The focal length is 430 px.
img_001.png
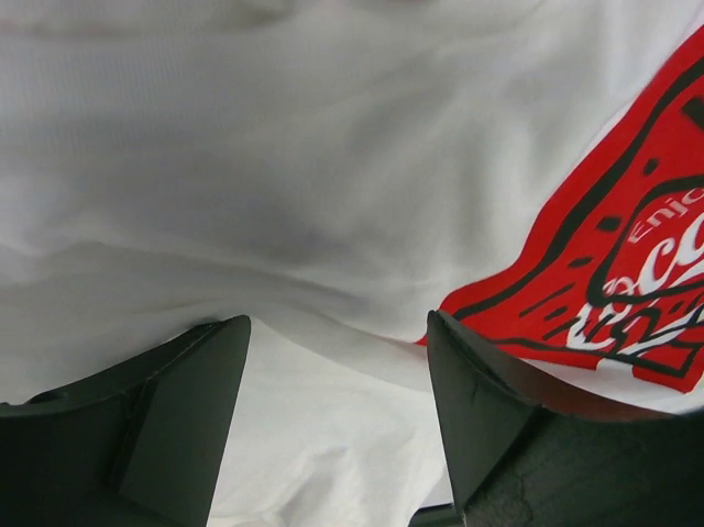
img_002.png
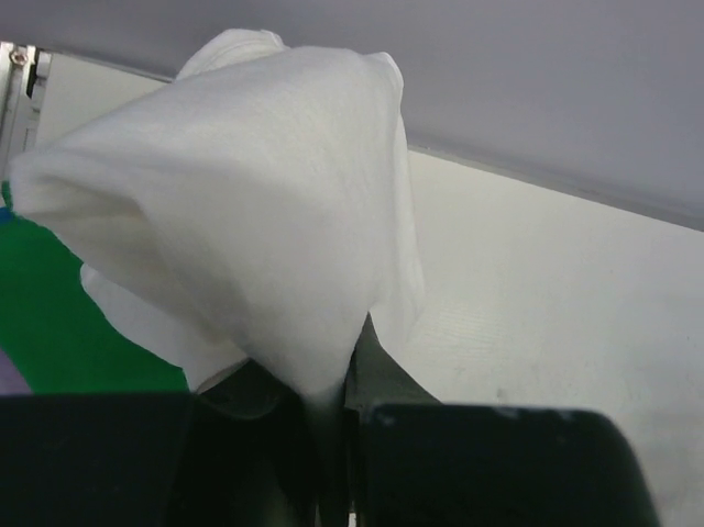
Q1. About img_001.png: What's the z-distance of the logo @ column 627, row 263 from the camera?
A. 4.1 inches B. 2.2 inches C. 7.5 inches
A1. C

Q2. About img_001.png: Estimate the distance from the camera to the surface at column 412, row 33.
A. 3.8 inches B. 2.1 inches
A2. A

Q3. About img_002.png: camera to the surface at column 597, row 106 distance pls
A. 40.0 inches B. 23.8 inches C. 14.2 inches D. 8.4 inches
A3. C

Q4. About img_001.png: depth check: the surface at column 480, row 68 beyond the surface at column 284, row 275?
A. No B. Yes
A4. A

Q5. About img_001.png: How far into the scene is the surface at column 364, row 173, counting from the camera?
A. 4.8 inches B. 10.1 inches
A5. A

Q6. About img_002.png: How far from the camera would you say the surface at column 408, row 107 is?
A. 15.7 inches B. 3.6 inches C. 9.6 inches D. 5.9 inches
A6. A

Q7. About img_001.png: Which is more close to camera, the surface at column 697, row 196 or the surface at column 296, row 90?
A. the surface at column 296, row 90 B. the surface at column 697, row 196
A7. A

